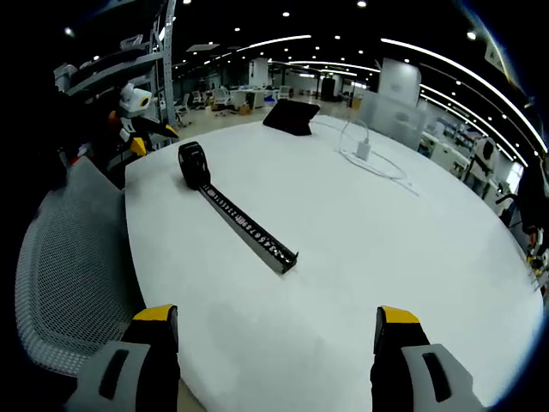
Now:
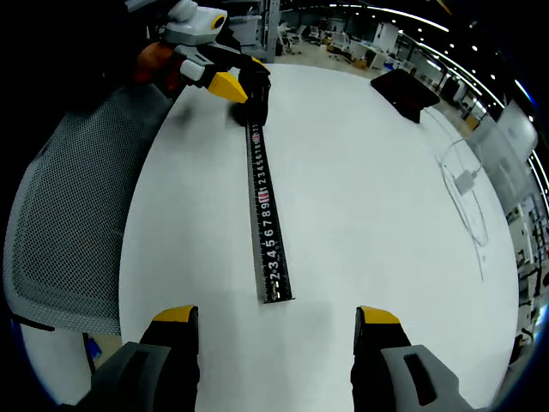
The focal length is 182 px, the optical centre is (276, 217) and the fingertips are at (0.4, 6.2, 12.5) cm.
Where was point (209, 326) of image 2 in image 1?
[246, 318]
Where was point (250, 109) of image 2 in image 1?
[197, 178]
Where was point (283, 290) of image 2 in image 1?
[288, 256]
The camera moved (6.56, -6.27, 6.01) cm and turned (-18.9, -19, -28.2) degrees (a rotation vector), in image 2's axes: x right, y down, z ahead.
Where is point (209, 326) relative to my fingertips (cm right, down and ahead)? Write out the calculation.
Match in image 1: (246, 318)
Lens distortion: too large to triangulate
Estimated depth ≈ 13.5 cm
Right of the camera ≈ -6.0 cm
Down from the camera ≈ 9.8 cm
Offset = (right, down, depth) - fingertips = (-6.0, 9.8, 13.5) - (0.4, 6.2, 12.5) = (-6.4, 3.6, 1.0) cm
Would the fingertips close on that exact spot? no
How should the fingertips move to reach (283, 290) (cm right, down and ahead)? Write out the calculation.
Match in image 1: (288, 256)
Lens distortion: small
Corrected for the turn = (288, 256) rotated by (18.9, 19, 28.2) degrees = (343, 214)
Disparity in y = 214 - 290 = -76 px
Pixels from centre = 214 - 217 = -3 px
Depth = (focal length · move down - pixels from centre · move ahead) / disparity = (182 · (-6.27) - (-3) · 6.01) / (-76) = (-1141.14 - (-18.03)) / (-76) = -1123.11 / (-76) = 14.8 cm
Right of the camera ≈ 0.6 cm
Down from the camera ≈ 6.2 cm
Offset = (right, down, depth) - fingertips = (0.6, 6.2, 14.8) - (0.4, 6.2, 12.5) = (0.2, 0.0, 2.3) cm
Would the fingertips close on that exact spot? no
